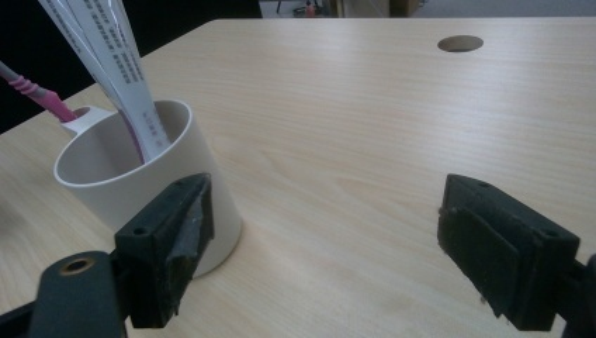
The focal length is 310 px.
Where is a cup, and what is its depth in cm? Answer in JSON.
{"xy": [100, 171], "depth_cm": 18.4}
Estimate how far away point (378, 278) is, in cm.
18.1
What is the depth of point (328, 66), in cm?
39.6
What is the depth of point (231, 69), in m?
0.45
